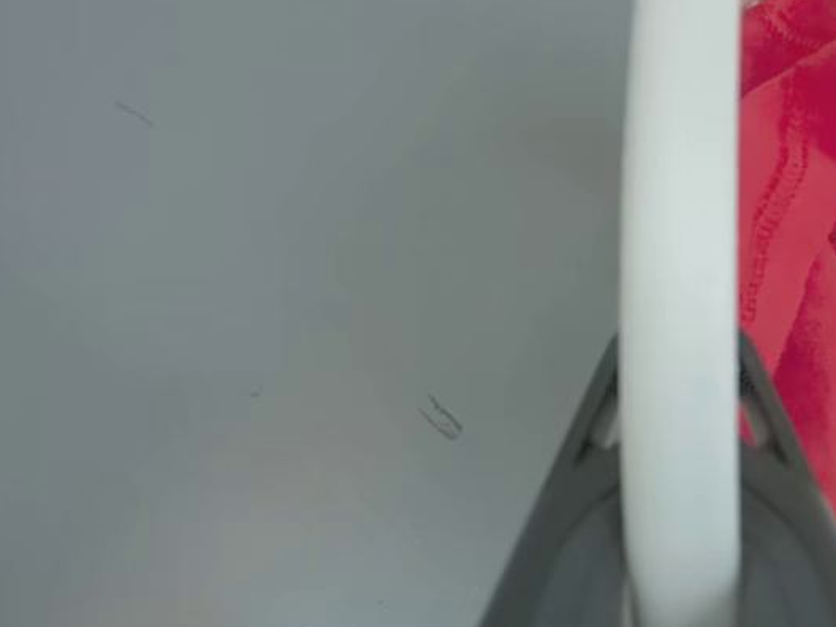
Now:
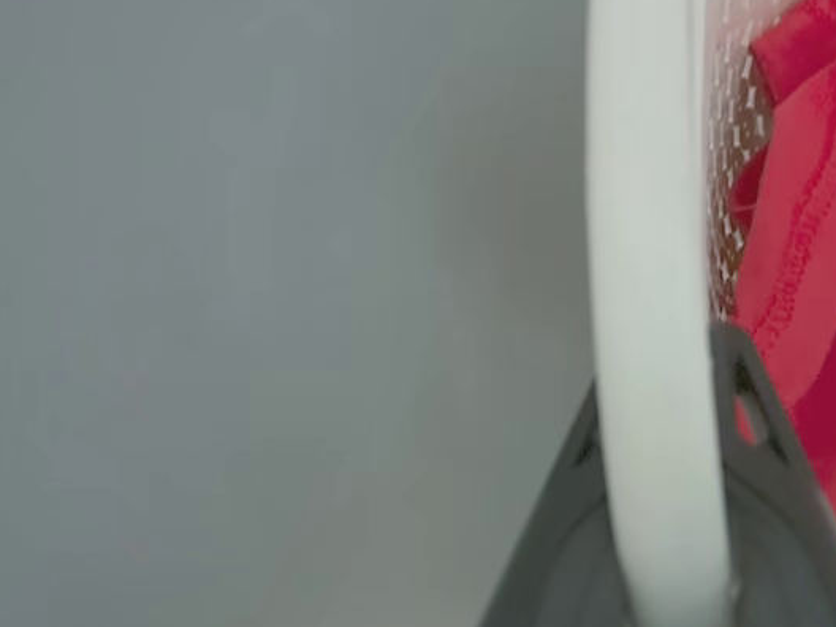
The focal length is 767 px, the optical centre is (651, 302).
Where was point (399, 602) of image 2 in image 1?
[356, 3]
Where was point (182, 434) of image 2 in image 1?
out of view
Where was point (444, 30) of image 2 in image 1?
out of view
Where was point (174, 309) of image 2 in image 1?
out of view
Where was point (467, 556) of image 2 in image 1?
out of view
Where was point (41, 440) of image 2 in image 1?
out of view
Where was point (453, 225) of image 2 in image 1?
out of view
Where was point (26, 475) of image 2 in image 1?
out of view
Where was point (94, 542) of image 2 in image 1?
out of view
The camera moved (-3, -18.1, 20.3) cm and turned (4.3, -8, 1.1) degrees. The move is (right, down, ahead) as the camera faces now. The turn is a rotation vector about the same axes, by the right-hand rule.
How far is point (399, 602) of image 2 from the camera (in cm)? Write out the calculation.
Match in image 1: (356, 3)
Lens distortion: small
Without the rotation = (356, 3) rotated by (-4.3, 8, -1.1) degrees = (474, 83)
Disparity in y = 83 - 602 = -519 px
Pixels from centre = 83 - 302 = -219 px
Depth = (focal length * move down - pixels from centre * move ahead) / disparity = (767 * (-18.1) - (-219) * 20.3) / (-519) = (-13882.7 - (-4445.7)) / (-519) = -9437 / (-519) = 18.2 cm
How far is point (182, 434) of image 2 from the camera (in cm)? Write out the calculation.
Match in image 1: out of view, so can't triangulate
Depth by eye ≈ 17.8 cm
